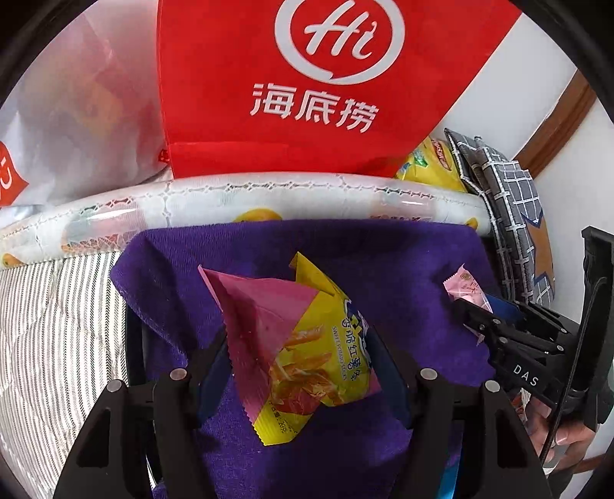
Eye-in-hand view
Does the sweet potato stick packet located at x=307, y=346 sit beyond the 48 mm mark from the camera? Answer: Yes
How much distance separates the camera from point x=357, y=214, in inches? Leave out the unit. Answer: 6.8
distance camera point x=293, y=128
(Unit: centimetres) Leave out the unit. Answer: 15.8
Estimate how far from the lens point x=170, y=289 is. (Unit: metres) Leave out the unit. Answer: 0.136
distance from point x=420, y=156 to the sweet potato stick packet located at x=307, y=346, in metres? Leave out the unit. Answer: 0.257
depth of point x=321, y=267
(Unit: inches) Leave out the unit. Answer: 7.1
